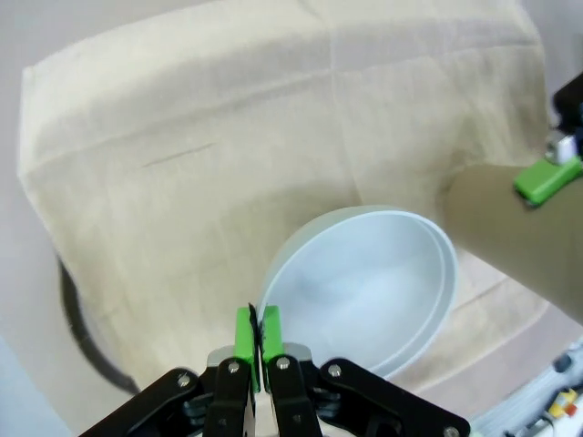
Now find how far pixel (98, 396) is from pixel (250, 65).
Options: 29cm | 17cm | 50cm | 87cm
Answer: 29cm
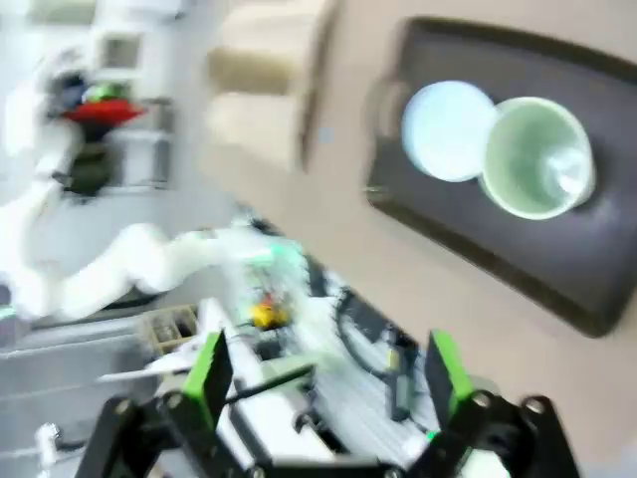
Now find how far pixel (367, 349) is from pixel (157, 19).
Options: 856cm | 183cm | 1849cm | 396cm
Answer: 396cm
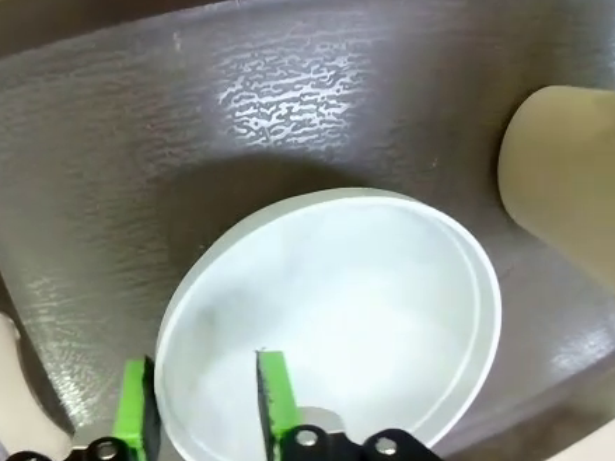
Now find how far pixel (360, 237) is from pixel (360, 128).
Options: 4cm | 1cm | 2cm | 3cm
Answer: 4cm
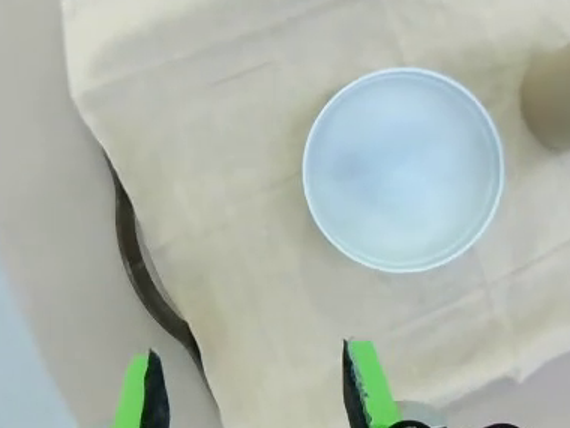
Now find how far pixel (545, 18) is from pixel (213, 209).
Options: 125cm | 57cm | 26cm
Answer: 26cm
